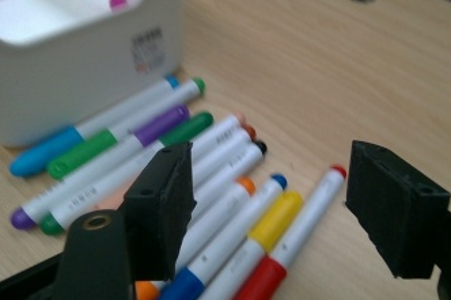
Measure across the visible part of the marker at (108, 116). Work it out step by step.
Physical size ≈ 13.2 cm
Opposite edges: (12, 173), (174, 78)
Size in pixels = √((174 − 12)² + (173 − 78)²) = 188 px
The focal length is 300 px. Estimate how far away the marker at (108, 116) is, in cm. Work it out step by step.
Distance = focal length × physical size / size in pixels = 300 × 13.2 / 188 = 21.1 cm
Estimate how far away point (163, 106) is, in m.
0.235
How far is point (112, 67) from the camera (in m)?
0.204
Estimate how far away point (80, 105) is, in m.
0.207
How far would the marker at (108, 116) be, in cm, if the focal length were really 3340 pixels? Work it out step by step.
Distance = focal length × physical size / size in pixels = 3340 × 13.2 / 188 = 234.5 cm
